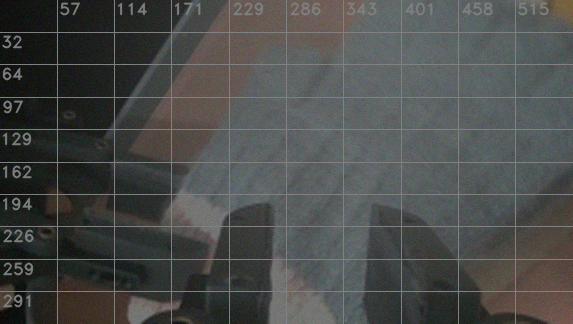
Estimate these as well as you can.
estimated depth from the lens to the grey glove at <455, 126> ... 158 millimeters
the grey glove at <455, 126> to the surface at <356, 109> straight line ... 33 millimeters
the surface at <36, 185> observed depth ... 194 millimeters
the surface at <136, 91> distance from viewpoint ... 219 millimeters
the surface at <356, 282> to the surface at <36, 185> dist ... 129 millimeters
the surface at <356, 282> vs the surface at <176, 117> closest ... the surface at <356, 282>
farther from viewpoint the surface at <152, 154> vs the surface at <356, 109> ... the surface at <152, 154>
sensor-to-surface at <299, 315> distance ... 143 millimeters
